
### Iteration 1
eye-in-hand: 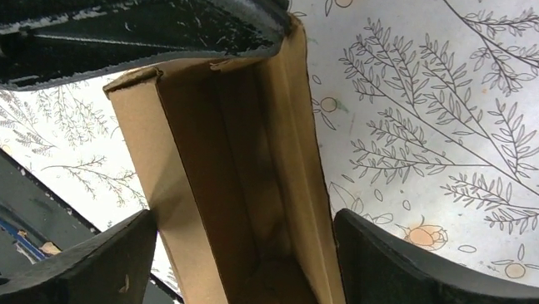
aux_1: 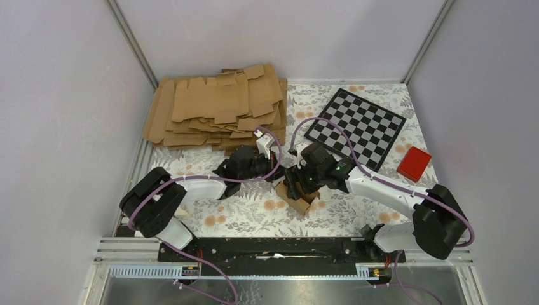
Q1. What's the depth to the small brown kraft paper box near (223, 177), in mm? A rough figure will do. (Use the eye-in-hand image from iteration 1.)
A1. ~163 millimetres


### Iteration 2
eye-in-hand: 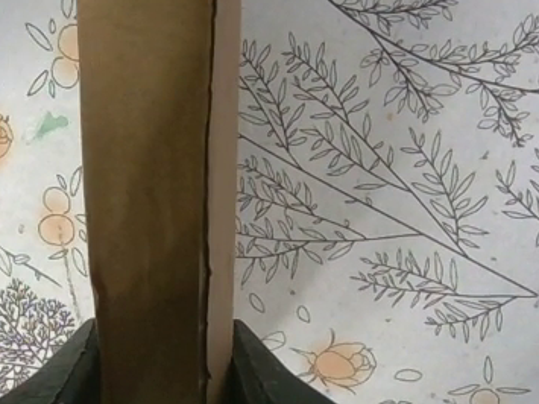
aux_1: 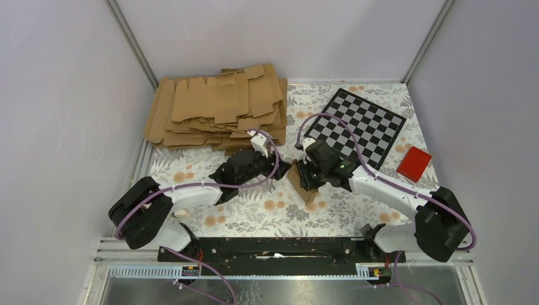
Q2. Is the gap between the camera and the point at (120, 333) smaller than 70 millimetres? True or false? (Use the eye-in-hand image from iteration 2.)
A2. false

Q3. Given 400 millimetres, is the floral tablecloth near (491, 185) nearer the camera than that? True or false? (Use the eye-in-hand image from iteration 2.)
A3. true

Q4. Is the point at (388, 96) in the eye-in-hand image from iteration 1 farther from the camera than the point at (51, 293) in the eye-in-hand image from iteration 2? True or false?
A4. false

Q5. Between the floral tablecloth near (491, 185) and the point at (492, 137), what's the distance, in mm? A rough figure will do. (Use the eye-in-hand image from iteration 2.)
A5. ~14 millimetres

